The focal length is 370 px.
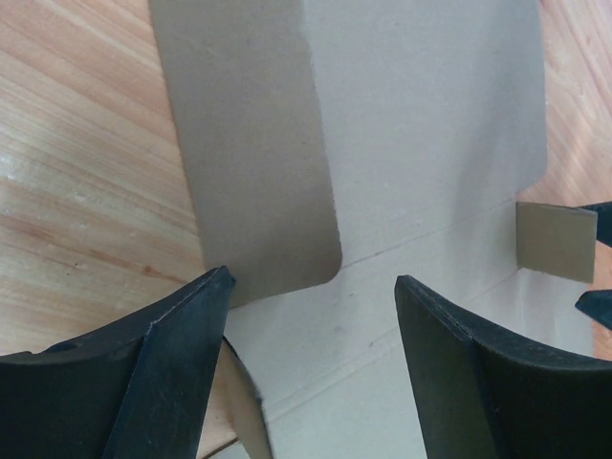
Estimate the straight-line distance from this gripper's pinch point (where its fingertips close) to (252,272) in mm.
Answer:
28

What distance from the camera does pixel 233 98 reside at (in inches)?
6.05

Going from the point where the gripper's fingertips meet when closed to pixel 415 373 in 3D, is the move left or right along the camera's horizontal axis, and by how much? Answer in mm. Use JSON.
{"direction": "right", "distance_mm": 34}

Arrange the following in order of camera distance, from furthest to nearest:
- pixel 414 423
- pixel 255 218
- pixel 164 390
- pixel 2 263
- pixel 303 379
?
pixel 414 423 > pixel 303 379 > pixel 255 218 > pixel 2 263 > pixel 164 390

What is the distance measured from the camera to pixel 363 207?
0.20 m

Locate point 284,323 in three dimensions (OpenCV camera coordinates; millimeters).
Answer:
(-13, 42, 173)

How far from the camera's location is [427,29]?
0.744 feet

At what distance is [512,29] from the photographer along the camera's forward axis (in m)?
0.28

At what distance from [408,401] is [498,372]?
7.25 inches

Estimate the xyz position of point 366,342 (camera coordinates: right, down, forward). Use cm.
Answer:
(3.0, 6.1, 20.6)

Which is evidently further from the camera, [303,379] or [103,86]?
[303,379]

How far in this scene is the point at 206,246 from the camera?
15.2 cm

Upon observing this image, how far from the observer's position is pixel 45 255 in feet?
0.40

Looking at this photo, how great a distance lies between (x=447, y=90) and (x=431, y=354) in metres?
0.19

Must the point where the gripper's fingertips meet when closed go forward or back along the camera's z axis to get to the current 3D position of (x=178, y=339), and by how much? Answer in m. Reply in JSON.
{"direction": "back", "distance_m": 0.052}

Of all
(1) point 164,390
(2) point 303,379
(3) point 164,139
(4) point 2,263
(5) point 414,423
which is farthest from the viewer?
(5) point 414,423

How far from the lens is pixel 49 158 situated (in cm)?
12.0

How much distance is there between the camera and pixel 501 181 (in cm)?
28.4

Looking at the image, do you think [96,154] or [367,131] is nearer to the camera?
[96,154]

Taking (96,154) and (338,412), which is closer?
(96,154)

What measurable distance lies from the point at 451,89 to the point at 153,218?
0.20m

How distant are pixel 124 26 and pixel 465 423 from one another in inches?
6.31

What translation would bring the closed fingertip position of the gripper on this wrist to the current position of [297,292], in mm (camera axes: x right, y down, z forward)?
(-6, 9, 27)

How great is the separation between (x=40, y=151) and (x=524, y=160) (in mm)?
324

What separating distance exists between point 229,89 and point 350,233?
0.298 feet

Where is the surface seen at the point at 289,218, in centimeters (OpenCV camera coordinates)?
(-1.0, -0.7, 17.0)

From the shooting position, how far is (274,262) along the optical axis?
16.8 cm
